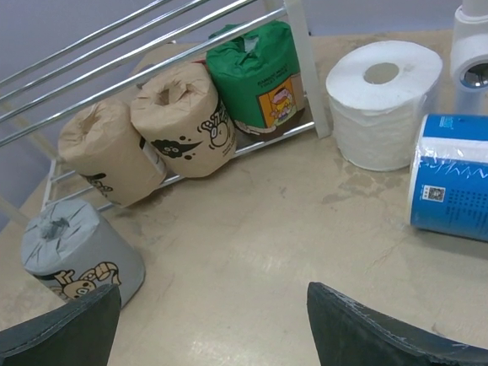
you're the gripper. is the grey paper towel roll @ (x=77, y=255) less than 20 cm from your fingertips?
No.
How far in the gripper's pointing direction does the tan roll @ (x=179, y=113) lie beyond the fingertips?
0.296 m.
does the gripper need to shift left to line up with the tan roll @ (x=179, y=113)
Yes.
